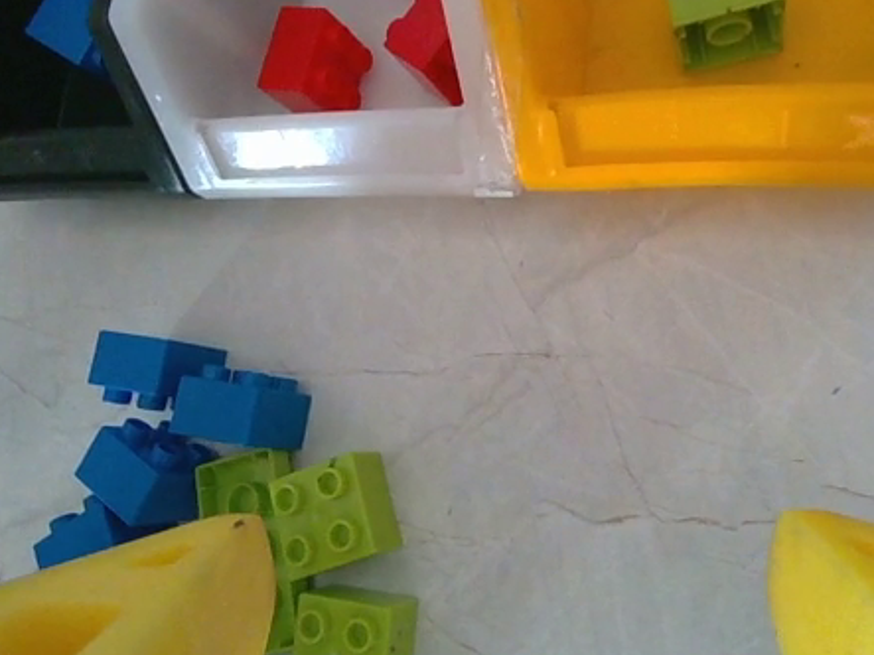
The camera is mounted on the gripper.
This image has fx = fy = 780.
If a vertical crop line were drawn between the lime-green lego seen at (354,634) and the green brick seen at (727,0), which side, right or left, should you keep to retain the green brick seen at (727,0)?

Right

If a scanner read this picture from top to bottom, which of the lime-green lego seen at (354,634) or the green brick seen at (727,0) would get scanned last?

The lime-green lego

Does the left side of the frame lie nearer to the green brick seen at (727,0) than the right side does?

No

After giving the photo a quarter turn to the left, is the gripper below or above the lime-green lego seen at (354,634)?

Above

